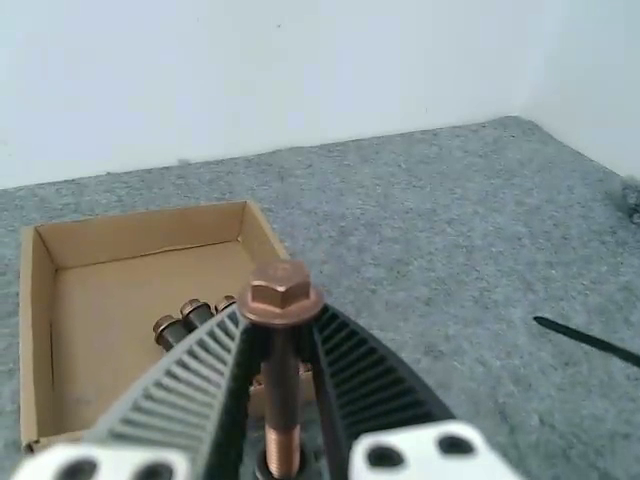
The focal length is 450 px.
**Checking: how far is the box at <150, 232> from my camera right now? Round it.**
approx. 31 centimeters

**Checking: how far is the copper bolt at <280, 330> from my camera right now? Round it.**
approx. 11 centimeters

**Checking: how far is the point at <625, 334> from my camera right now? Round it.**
approx. 34 centimeters

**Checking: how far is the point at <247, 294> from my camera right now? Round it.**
approx. 11 centimeters

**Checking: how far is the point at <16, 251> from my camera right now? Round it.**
approx. 31 centimeters

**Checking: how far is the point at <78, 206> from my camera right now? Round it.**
approx. 36 centimeters

